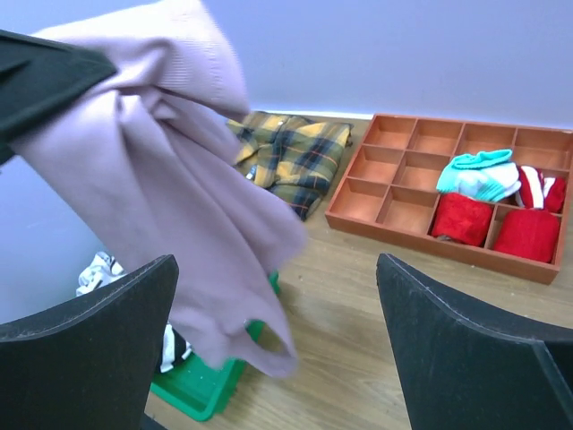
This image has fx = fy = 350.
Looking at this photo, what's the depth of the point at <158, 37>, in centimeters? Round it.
18
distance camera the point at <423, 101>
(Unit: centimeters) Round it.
70
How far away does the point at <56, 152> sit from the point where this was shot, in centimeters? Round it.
17
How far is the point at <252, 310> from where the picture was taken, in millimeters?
283
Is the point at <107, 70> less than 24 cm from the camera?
yes
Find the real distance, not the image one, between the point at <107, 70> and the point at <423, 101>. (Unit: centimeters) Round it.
65
